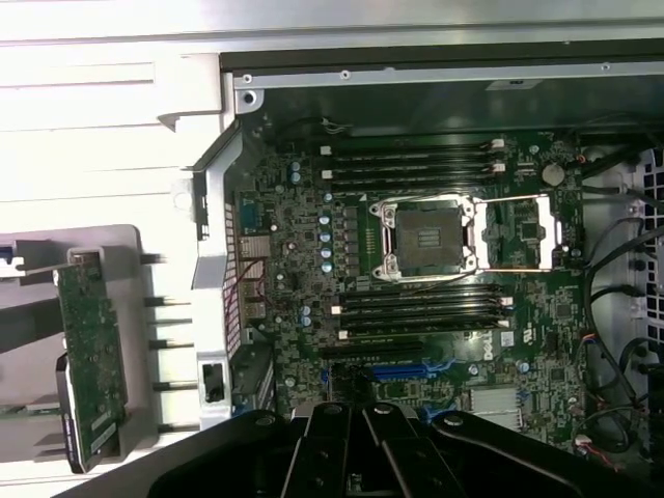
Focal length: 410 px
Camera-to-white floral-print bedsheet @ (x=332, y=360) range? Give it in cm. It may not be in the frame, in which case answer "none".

none

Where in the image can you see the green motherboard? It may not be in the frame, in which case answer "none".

(x=302, y=229)

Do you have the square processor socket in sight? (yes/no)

Yes.

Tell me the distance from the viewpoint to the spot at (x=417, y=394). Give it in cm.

36.5cm.

